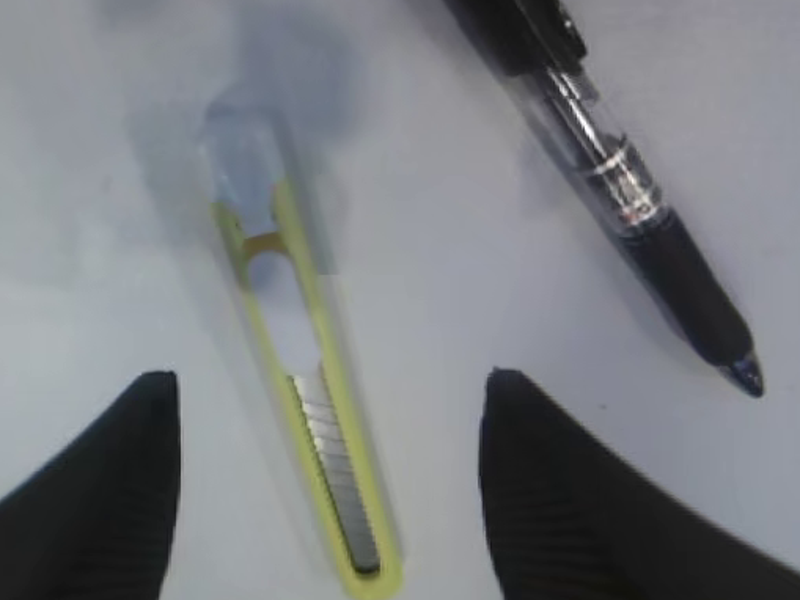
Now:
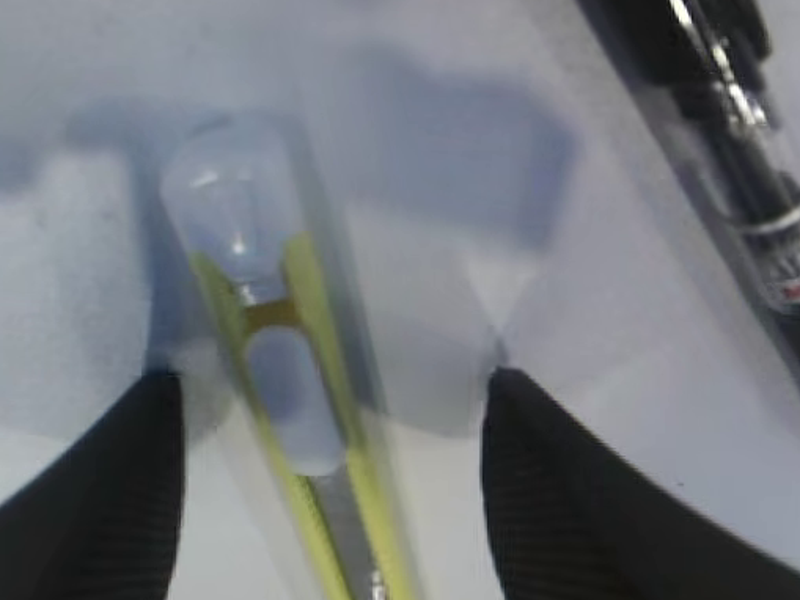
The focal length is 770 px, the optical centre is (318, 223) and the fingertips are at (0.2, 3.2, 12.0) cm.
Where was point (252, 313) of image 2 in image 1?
[252, 242]
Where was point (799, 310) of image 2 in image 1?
[635, 232]
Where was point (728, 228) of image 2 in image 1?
[577, 176]
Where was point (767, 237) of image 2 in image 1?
[601, 177]
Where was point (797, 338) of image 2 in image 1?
[641, 258]
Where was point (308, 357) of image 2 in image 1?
[292, 276]
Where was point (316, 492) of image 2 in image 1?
[298, 389]
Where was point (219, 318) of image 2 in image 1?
[227, 248]
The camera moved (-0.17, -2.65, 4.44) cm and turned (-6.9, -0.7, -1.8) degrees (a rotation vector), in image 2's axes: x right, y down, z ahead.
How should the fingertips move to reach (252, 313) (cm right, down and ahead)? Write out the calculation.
Same point in image 1: (252, 242)
Lens distortion: small
Without the rotation = (252, 242) rotated by (6.9, 0.7, 1.8) degrees = (262, 147)
Parallax in y = 147 − 313 = -166 px
Pixels from centre = 147 − 223 = -76 px
Depth = (focal length × move down − pixels from centre × move ahead) / parallax = (770 × (-2.65) − (-76) × 4.44) / (-166) = (-2040.5 − (-337.44)) / (-166) = -1703.06 / (-166) = 10.3 cm
Right of the camera = (x − centre x) × depth / focal length = (252 − 318) × 10.3 / 770 = -0.9 cm
Down from the camera = (y − centre y) × depth / focal length = (313 − 223) × 10.3 / 770 = 1.2 cm
From the fingertips = (right, down, depth) − fingertips = (-0.9, 1.2, 10.3) − (0.2, 3.2, 12.0) = (-1.1, -2.0, -1.7) cm
Is that point where the fingertips would close? no
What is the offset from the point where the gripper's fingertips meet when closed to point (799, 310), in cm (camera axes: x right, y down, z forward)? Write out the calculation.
Same point in image 1: (635, 232)
Lens distortion: small
Without the rotation = (635, 232) rotated by (6.9, 0.7, 1.8) degrees = (649, 149)
Parallax in y = 149 − 310 = -161 px
Pixels from centre = 149 − 223 = -74 px
Depth = (focal length × move down − pixels from centre × move ahead) / parallax = (770 × (-2.65) − (-74) × 4.44) / (-161) = (-2040.5 − (-328.56)) / (-161) = -1711.94 / (-161) = 10.6 cm
Right of the camera = (x − centre x) × depth / focal length = (799 − 318) × 10.6 / 770 = 6.6 cm
Down from the camera = (y − centre y) × depth / focal length = (310 − 223) × 10.6 / 770 = 1.2 cm
From the fingertips = (right, down, depth) − fingertips = (6.6, 1.2, 10.6) − (0.2, 3.2, 12.0) = (6.4, -2.0, -1.4) cm
Is that point where the fingertips would close? no
